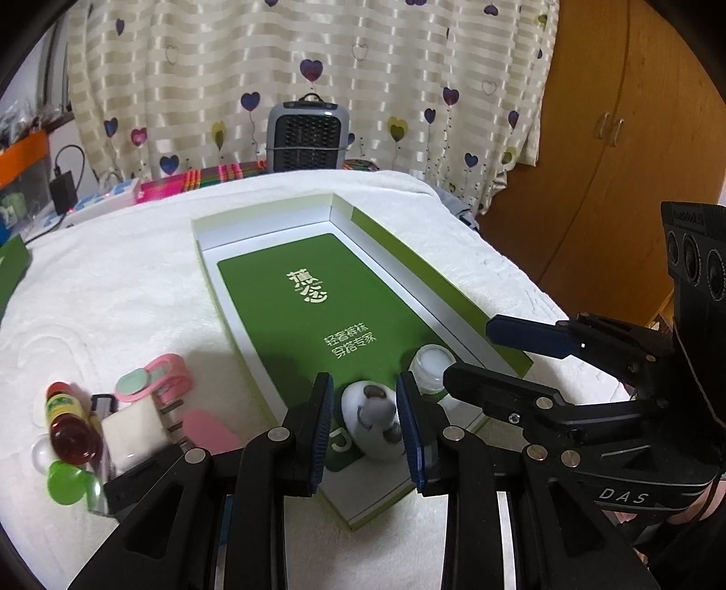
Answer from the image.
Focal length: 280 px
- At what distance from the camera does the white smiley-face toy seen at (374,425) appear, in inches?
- The white smiley-face toy seen at (374,425) sits about 4.9 in away.
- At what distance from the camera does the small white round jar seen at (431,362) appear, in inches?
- The small white round jar seen at (431,362) sits about 6.3 in away.
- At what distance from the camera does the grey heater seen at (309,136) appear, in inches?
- The grey heater seen at (309,136) sits about 13.1 in away.
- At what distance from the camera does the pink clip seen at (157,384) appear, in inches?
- The pink clip seen at (157,384) sits about 4.7 in away.
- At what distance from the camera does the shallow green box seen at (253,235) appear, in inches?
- The shallow green box seen at (253,235) sits about 9.5 in away.
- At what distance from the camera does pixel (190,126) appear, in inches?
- Pixel (190,126) sits about 17.0 in away.
